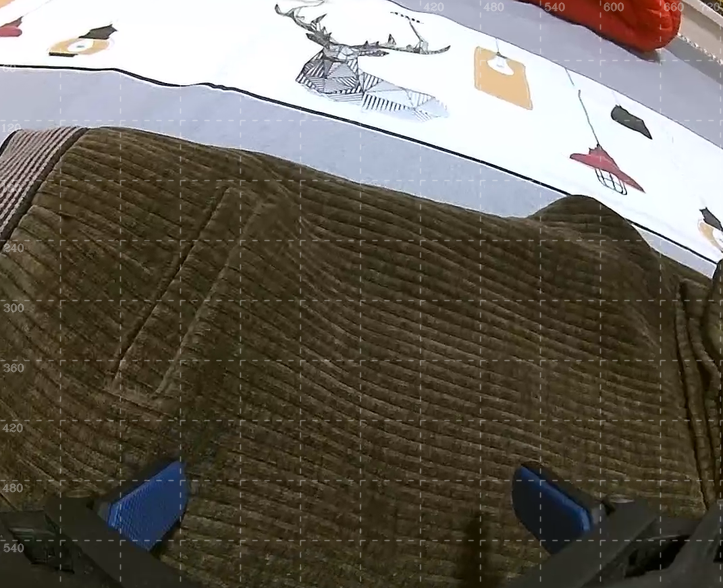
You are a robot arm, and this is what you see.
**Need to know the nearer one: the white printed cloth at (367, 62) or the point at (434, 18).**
the white printed cloth at (367, 62)

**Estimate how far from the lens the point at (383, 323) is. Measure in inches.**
roughly 9 inches

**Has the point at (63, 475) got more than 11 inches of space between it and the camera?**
no

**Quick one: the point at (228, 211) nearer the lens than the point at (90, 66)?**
yes

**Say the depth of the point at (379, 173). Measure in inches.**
roughly 12 inches

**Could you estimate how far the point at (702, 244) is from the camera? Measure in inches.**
roughly 15 inches

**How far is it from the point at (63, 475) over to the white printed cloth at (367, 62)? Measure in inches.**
roughly 16 inches

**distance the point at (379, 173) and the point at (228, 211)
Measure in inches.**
roughly 5 inches

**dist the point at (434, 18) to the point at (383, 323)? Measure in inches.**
roughly 19 inches

